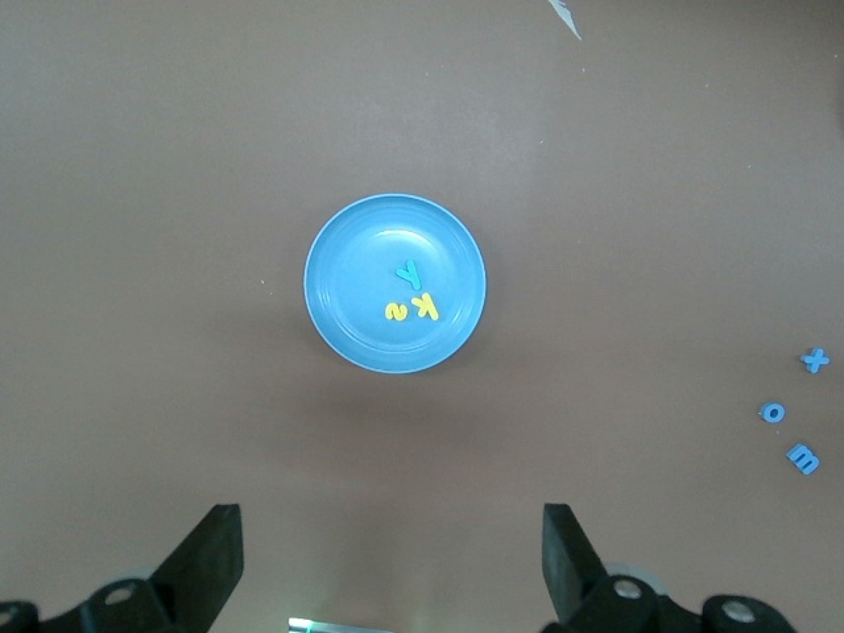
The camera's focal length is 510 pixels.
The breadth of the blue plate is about 0.20 m.
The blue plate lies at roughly 0.57 m from the camera.
